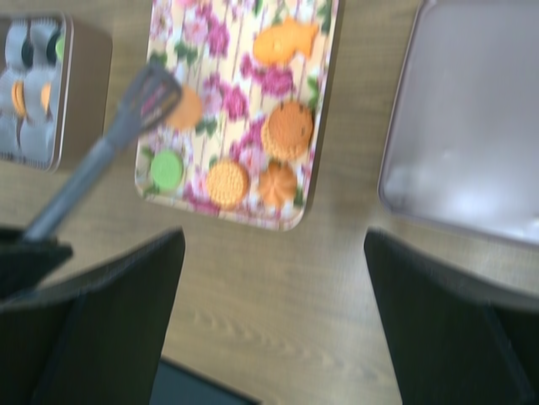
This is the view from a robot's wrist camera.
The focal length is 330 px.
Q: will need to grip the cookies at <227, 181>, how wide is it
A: 4.9 centimeters
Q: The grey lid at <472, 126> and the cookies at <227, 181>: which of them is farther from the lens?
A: The cookies
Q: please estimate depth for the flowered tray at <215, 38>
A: 33.9 centimeters
